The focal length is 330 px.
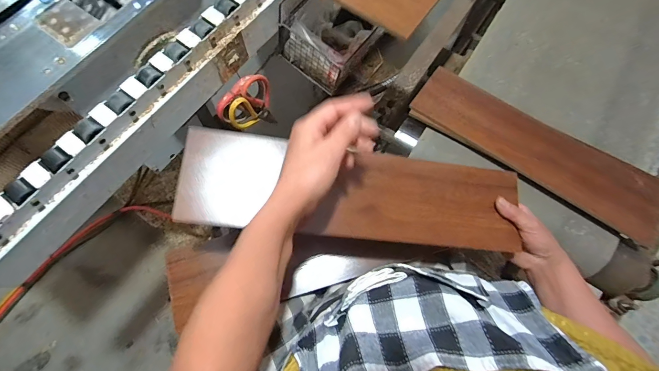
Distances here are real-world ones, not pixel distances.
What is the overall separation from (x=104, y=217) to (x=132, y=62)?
1.00 m

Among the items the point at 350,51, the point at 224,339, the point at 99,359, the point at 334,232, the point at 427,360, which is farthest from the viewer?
the point at 99,359

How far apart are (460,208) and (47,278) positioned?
141.1 cm

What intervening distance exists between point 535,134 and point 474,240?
31.7cm

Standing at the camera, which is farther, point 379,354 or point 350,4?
point 350,4

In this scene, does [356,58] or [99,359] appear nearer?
[356,58]

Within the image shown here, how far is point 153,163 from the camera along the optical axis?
69.7 centimetres

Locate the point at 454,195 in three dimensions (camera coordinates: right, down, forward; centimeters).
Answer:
(18.0, 1.4, 47.1)

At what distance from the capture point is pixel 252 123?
0.63 m

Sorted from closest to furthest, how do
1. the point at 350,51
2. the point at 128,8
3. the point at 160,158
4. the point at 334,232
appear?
1. the point at 334,232
2. the point at 128,8
3. the point at 350,51
4. the point at 160,158

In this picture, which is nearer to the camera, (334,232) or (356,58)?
(334,232)

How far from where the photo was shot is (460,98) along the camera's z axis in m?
0.66

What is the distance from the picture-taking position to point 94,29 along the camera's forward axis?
0.45 meters

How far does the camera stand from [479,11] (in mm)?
1420

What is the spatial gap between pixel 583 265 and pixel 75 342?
60.91 inches

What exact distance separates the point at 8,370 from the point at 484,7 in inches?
88.06

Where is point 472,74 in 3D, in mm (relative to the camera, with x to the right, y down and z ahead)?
(308, -240, 711)

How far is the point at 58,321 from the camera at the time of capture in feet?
3.81

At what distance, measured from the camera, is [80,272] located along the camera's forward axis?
1.22 metres

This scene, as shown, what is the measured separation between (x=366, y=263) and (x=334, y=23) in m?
0.47

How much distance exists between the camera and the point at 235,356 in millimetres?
311

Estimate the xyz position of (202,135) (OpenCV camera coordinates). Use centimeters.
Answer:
(-16.2, -6.4, 41.9)

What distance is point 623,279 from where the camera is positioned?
62.2cm
